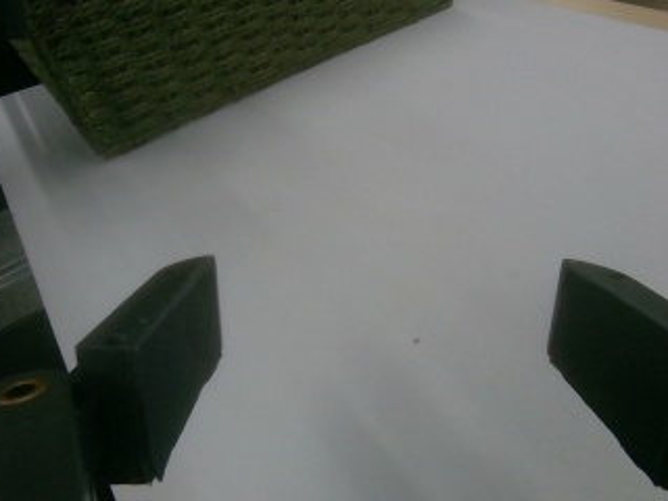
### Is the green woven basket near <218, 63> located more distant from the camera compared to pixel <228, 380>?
yes

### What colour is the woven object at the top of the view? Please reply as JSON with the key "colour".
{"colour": "green"}

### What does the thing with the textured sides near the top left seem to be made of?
Woven, straw-like fibre

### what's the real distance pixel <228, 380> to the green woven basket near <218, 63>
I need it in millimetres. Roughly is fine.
around 252 mm

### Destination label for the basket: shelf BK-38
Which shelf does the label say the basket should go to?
The basket should go to shelf BK-38.

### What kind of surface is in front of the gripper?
A plain, pale flat surface

